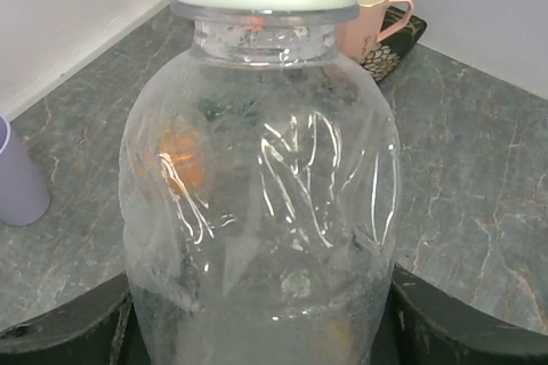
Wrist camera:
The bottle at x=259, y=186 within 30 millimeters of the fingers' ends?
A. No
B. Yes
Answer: A.
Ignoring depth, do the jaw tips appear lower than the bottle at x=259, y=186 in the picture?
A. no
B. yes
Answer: B.
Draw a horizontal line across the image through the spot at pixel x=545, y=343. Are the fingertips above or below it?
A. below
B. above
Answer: B.
